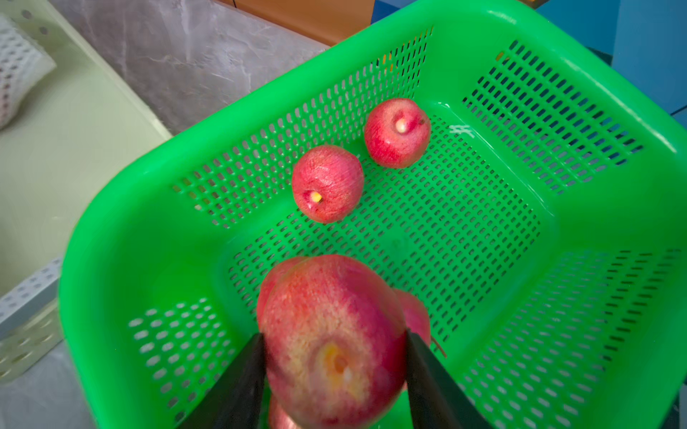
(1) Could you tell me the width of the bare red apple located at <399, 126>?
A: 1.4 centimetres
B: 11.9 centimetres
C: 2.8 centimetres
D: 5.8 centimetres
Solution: D: 5.8 centimetres
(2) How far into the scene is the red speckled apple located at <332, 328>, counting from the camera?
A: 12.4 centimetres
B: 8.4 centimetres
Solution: B: 8.4 centimetres
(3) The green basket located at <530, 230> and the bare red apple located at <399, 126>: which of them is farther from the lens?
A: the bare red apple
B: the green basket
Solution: B: the green basket
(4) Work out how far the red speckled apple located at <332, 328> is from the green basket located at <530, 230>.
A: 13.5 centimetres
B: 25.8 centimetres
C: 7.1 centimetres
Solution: B: 25.8 centimetres
